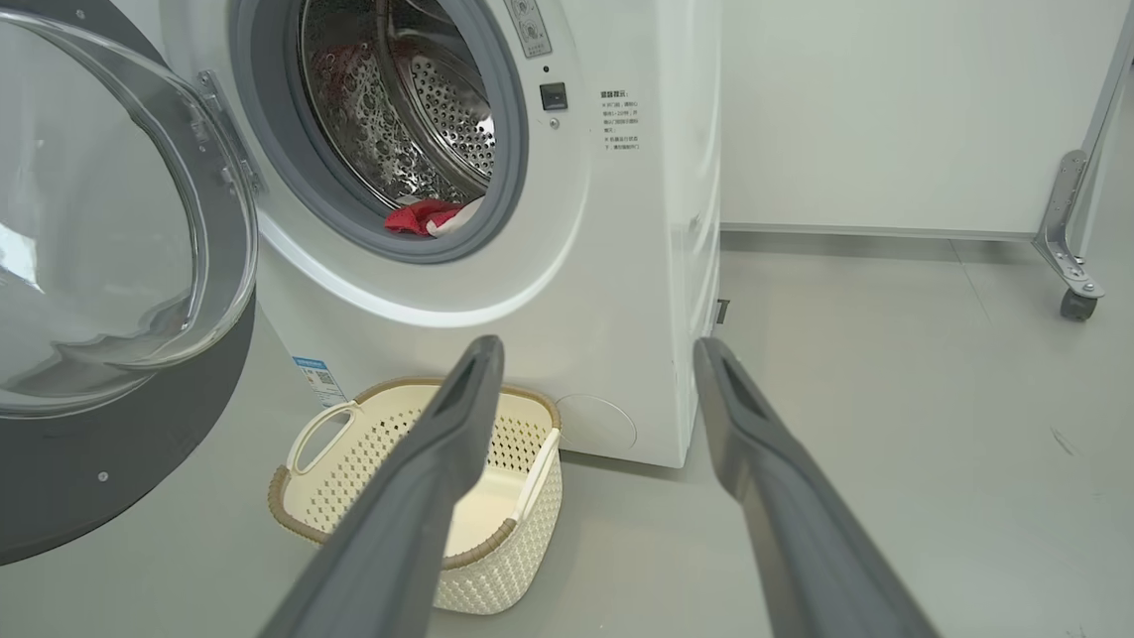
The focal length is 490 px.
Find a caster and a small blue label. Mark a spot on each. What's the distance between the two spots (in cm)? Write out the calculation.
Caster: at (1077, 309), depth ≈ 69.9 cm
Small blue label: at (313, 377), depth ≈ 72.5 cm
Gap in the image plane ≈ 115.4 cm
Depth gap = 72.5 − 69.9 = 2.6 cm
Straight-line distance = √(gap in the image plane² + depth gap²) = √(115.4² + 2.6²) = 115.4 cm
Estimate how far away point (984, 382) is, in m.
0.640
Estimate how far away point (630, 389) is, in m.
0.536
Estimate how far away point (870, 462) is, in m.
0.571
